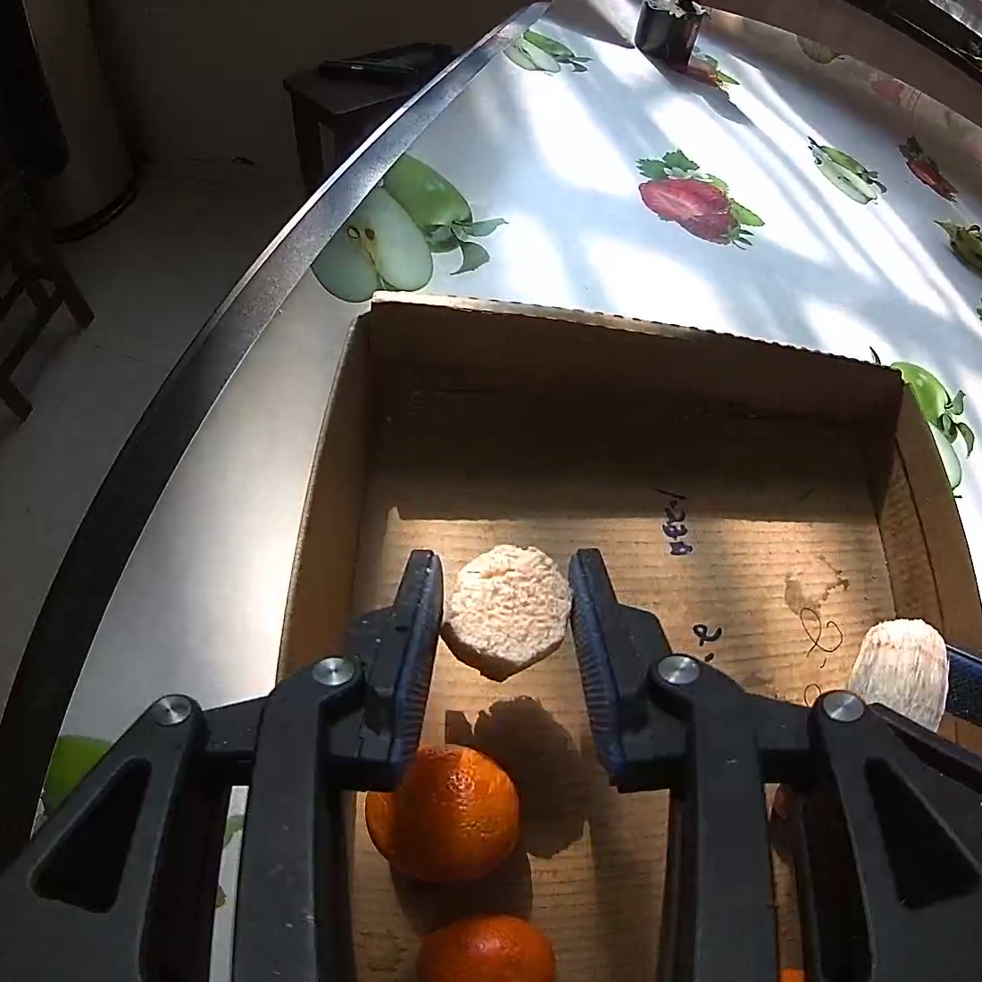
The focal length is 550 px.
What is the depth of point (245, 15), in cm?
101.4
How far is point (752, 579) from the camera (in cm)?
16.0
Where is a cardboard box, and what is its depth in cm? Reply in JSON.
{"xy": [764, 496], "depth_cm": 17.7}
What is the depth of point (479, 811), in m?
0.096
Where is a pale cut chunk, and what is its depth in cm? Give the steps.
Position in the image: (506, 612)
Opposite edges: (446, 644), (563, 576)
Span in the image = sqrt((563 - 446)^2 + (644 - 576)^2) = 135 px
Physical span ≈ 2.9 cm
Distance from the camera = focal length * physical span / span in the image = 550 * 2.9 / 135 = 11.8 cm
